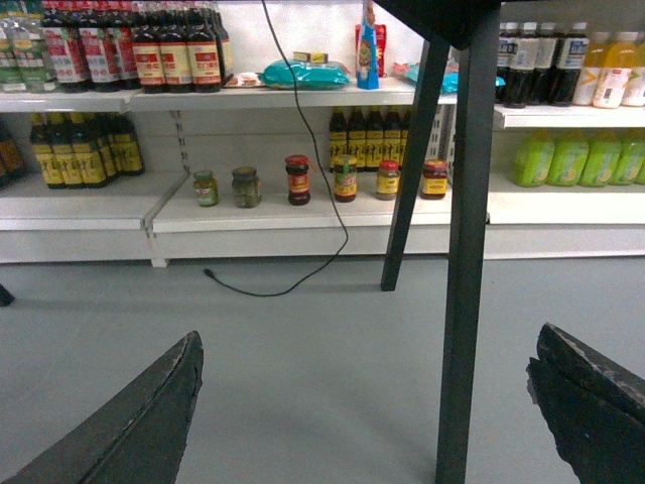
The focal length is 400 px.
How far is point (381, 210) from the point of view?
3.883 feet

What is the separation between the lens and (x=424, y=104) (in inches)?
30.28

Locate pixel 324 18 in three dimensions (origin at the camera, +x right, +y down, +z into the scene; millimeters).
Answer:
(-22, -730, 1271)

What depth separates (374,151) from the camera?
4.683 feet

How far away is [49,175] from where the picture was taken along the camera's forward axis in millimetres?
1308

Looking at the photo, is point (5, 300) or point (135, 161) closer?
point (5, 300)

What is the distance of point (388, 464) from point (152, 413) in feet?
2.395

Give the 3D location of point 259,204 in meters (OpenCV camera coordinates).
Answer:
(-0.217, -0.137, 1.229)

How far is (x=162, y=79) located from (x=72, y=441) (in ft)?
3.806

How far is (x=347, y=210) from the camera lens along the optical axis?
46.79 inches

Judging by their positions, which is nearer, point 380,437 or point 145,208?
point 380,437

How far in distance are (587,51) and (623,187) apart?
1.536ft

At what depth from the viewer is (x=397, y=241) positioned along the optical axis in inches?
39.33

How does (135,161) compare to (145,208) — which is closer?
(145,208)

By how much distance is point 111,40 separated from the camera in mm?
1081

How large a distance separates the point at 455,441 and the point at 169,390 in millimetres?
652

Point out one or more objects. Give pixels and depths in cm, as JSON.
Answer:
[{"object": "dark table leg", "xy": [464, 252], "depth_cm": 51.0}]

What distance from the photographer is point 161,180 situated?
1.395 meters
